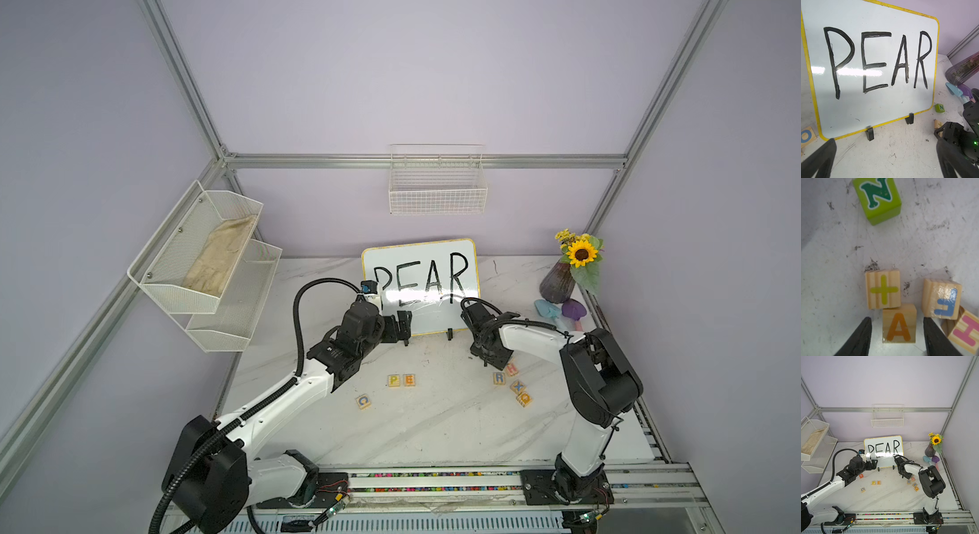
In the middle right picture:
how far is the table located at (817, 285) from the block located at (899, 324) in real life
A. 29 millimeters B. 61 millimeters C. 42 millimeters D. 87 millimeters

D

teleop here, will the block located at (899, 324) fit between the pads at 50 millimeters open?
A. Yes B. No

A

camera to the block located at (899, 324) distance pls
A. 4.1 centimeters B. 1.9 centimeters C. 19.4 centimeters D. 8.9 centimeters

D

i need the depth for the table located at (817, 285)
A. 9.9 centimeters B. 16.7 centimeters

A

